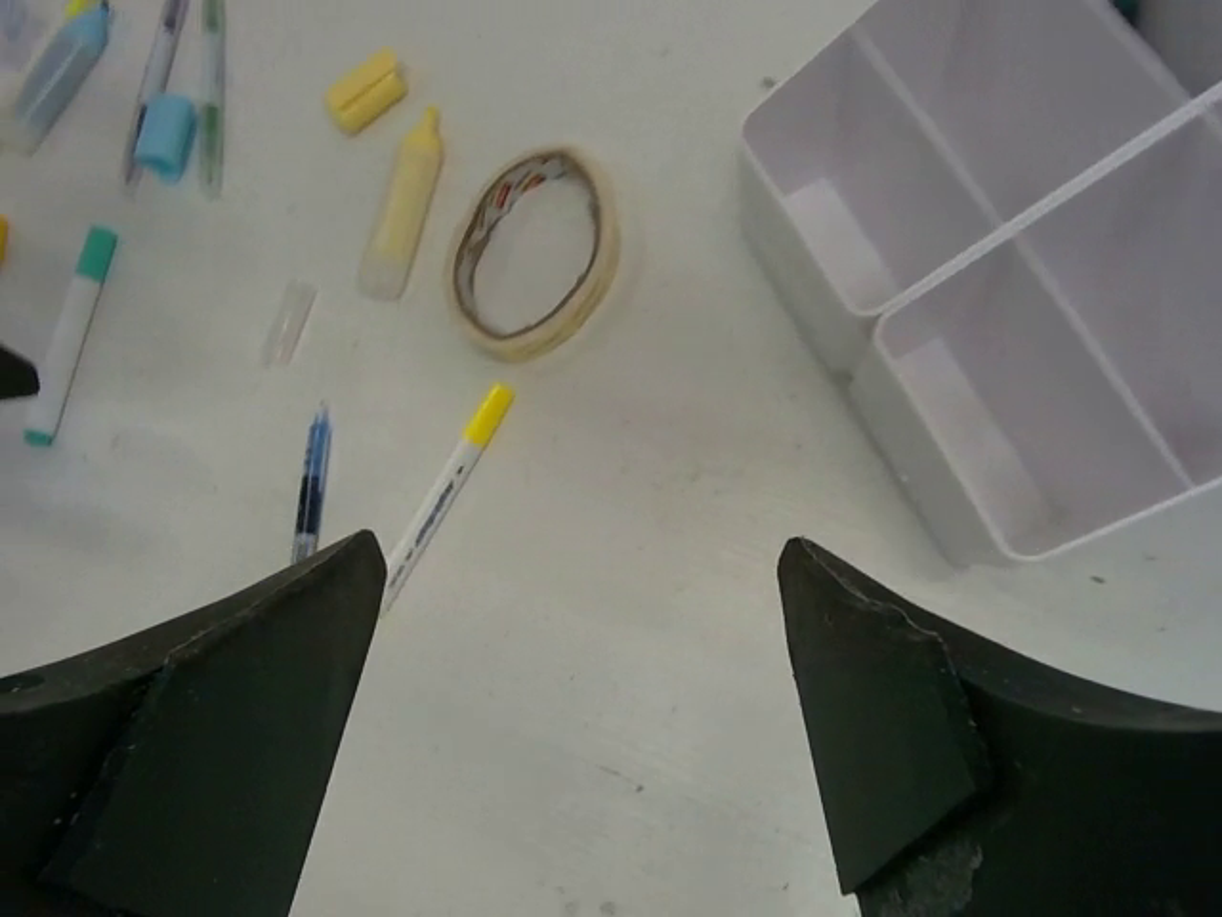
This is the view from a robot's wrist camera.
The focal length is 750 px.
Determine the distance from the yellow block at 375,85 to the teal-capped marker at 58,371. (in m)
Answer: 0.225 meters
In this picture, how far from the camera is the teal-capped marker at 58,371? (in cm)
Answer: 39.1 centimeters
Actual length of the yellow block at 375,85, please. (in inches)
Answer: 1.7 inches
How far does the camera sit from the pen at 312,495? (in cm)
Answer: 35.4 centimeters
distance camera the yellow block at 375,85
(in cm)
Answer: 38.1 centimeters
